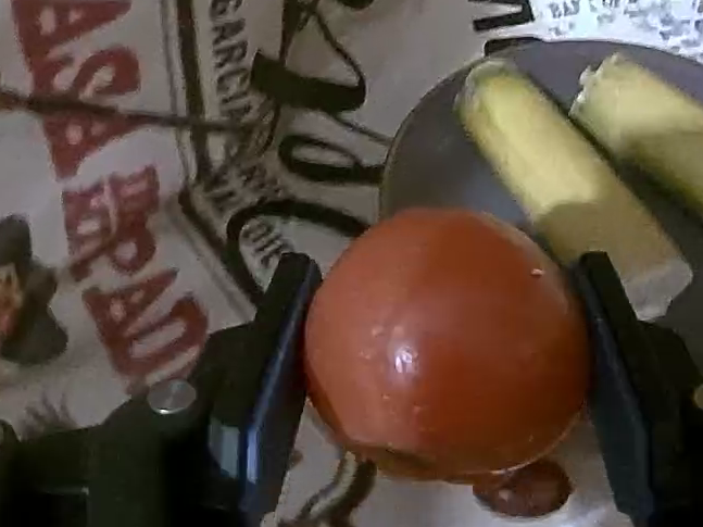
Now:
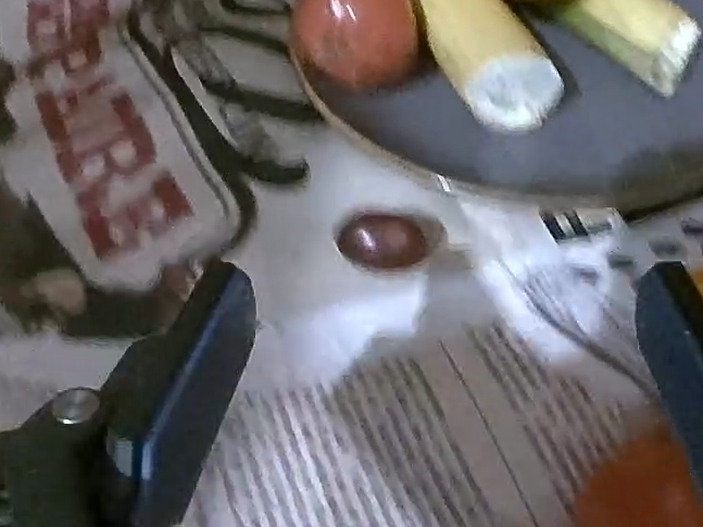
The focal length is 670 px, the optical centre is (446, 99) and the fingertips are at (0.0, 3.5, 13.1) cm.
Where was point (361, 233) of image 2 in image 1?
[502, 490]
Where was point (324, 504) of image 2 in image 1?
out of view
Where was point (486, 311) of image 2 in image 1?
out of view
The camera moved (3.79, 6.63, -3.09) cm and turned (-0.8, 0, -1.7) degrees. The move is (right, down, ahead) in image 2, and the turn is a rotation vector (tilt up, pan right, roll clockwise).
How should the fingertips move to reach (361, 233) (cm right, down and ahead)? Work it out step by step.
Same point in image 1: (502, 490)
Lens distortion: too large to triangulate
Depth ≈ 19.5 cm
Right of the camera = (x - centre x) · depth / focal length = (361 - 446) · 19.5 / 670 = -2.5 cm
Down from the camera = (y - centre y) · depth / focal length = (233 - 99) · 19.5 / 670 = 3.9 cm
From the fingertips = (right, down, depth) - fingertips = (-2.5, 3.9, 19.5) - (0.0, 3.5, 13.1) = (-2.5, 0.4, 6.4) cm
If I closed now, would that point be between the fingertips? no
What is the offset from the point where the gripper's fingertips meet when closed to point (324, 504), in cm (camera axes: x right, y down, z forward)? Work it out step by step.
Same point in image 1: out of view, so can't triangulate
Depth ≈ 13.9 cm
Right of the camera ≈ -3.0 cm
Down from the camera ≈ 9.9 cm
From the fingertips = (right, down, depth) - fingertips = (-3.0, 9.9, 13.9) - (0.0, 3.5, 13.1) = (-3.0, 6.4, 0.8) cm
If I closed now, would that point be between the fingertips? no
